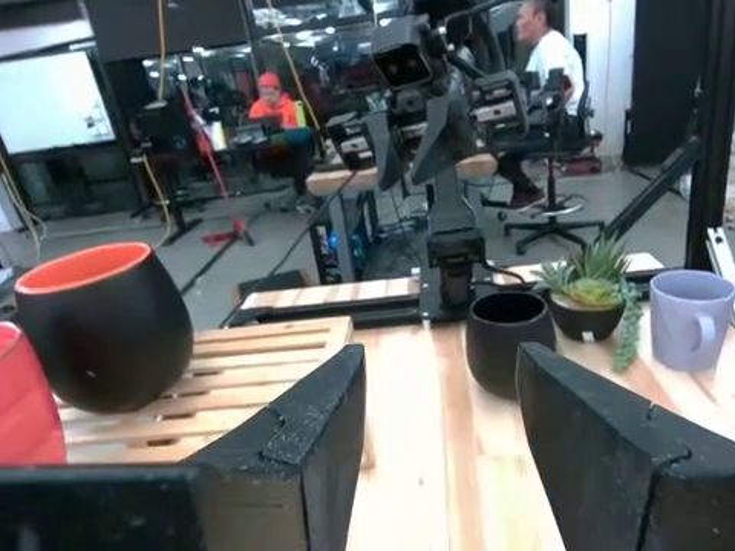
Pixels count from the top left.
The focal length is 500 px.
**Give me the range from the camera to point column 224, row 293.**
344.6 centimeters

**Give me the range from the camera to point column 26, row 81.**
483.2 centimeters

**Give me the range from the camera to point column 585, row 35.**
493.6 centimeters

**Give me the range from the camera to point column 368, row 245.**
330.4 centimeters

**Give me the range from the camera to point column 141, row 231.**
501.2 centimeters

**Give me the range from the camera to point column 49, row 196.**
538.7 centimeters

